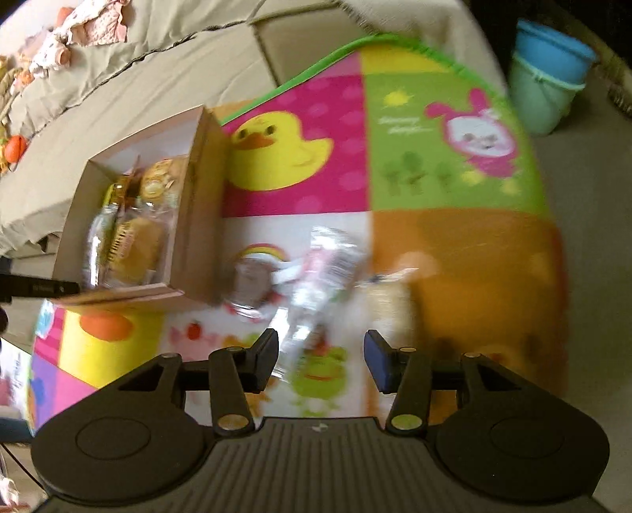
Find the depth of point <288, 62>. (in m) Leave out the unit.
0.318
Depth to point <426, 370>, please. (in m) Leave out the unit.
0.081
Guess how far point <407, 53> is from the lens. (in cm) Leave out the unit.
30.3
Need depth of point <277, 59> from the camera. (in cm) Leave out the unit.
31.1
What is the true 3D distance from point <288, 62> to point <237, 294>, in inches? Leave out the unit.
12.2
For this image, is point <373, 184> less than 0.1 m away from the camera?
no
